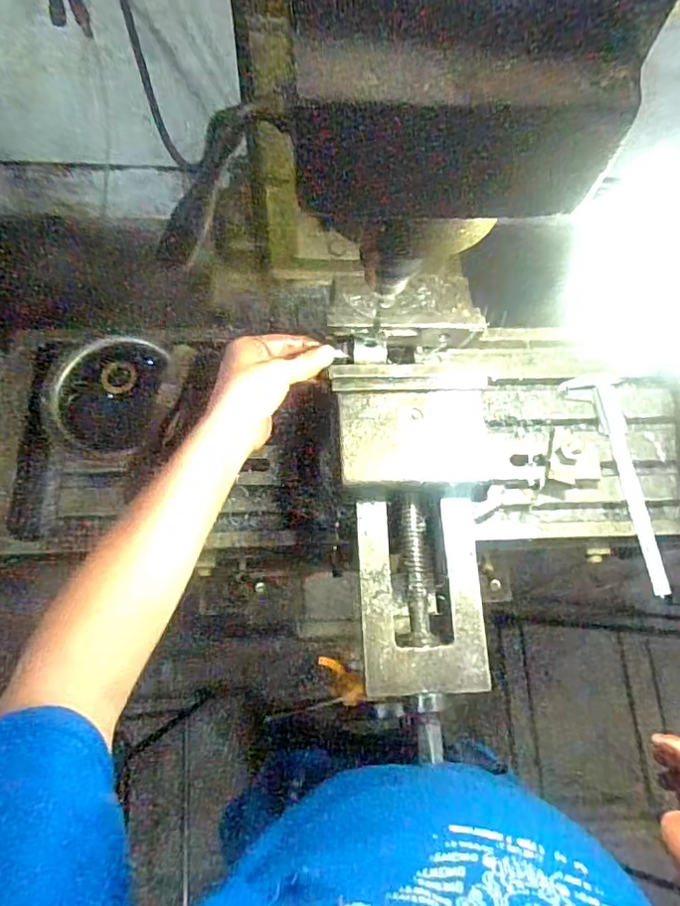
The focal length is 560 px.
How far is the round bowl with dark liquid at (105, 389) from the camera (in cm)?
53.0
